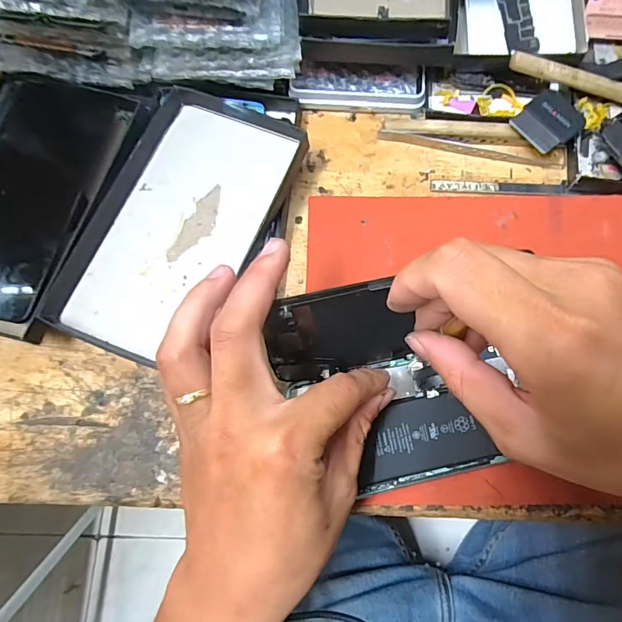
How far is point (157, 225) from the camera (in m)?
0.26
